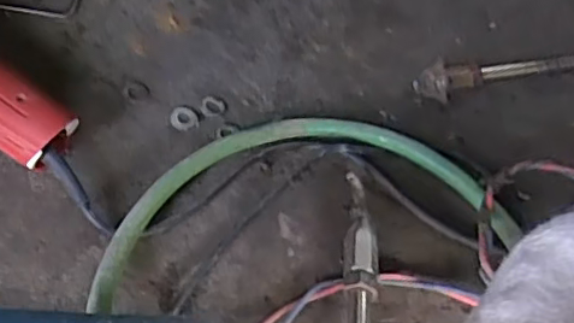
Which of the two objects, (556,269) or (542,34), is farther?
(542,34)

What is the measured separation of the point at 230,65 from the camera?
662 mm

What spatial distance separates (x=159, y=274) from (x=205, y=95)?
194 mm

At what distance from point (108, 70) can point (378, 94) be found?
0.854 feet

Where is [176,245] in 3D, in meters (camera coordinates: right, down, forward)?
(-0.086, 0.065, 0.515)

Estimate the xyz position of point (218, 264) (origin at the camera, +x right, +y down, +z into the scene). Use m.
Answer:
(-0.054, 0.079, 0.516)

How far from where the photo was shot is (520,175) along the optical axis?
624 mm

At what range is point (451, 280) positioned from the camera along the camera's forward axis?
561mm

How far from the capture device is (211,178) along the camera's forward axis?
0.56 metres

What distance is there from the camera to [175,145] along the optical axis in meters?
0.58

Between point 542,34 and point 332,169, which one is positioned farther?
point 542,34

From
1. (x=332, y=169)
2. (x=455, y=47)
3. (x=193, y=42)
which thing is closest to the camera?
(x=332, y=169)

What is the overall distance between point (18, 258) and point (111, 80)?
20.7cm

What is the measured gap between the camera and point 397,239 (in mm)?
566

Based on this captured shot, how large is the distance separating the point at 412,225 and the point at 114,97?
0.910 feet

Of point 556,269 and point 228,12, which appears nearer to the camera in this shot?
point 556,269

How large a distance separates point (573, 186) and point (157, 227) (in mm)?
351

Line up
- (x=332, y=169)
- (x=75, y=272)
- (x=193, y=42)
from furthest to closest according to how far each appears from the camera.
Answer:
(x=193, y=42), (x=332, y=169), (x=75, y=272)

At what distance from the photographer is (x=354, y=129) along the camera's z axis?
612 mm

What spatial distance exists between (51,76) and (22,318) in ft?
1.56

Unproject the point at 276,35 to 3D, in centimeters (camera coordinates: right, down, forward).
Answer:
(-1.3, -13.2, 70.9)

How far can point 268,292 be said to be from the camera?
1.691ft

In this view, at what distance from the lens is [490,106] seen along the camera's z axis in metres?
0.71
